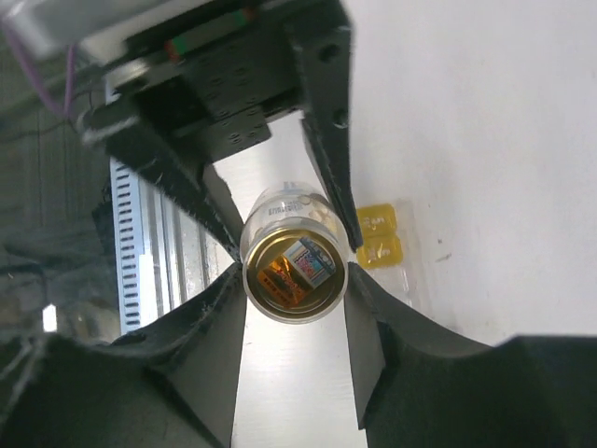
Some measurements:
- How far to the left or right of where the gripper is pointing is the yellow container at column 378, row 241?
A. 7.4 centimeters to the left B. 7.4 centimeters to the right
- B
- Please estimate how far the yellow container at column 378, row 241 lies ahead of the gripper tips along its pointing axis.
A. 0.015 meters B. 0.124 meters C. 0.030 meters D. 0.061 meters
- B
